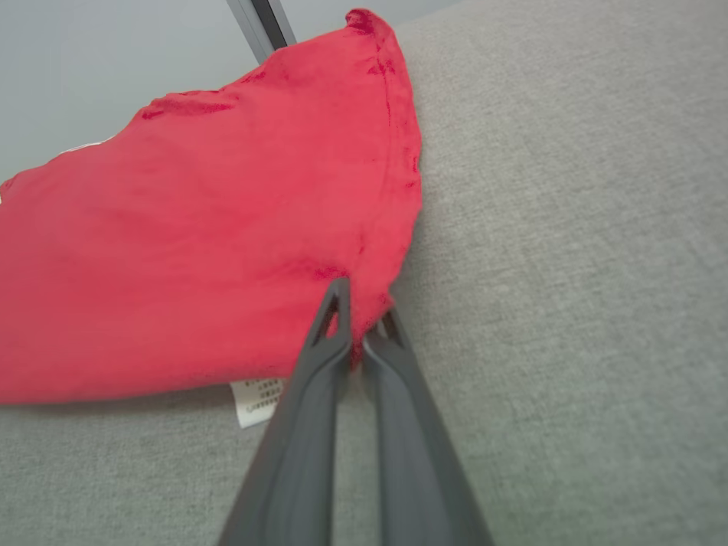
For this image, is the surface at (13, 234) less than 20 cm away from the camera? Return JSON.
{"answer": false}
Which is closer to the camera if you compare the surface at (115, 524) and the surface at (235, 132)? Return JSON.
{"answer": "surface at (115, 524)"}
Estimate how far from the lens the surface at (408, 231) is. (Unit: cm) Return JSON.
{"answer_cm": 13.9}
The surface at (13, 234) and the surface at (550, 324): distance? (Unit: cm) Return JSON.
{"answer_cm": 36.8}
